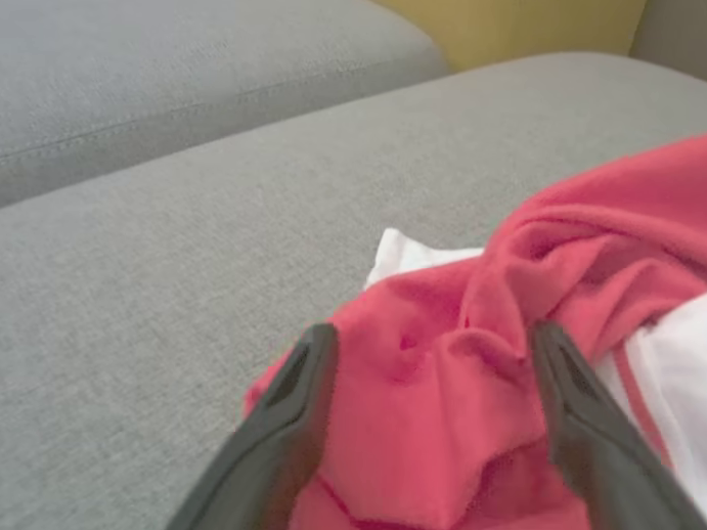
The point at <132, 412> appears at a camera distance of 0.158 m.
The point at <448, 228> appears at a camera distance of 0.233 m.
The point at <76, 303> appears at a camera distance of 0.197 m.
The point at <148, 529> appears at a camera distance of 0.131 m.
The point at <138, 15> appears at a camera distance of 0.519 m.
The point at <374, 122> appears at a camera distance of 0.333 m.
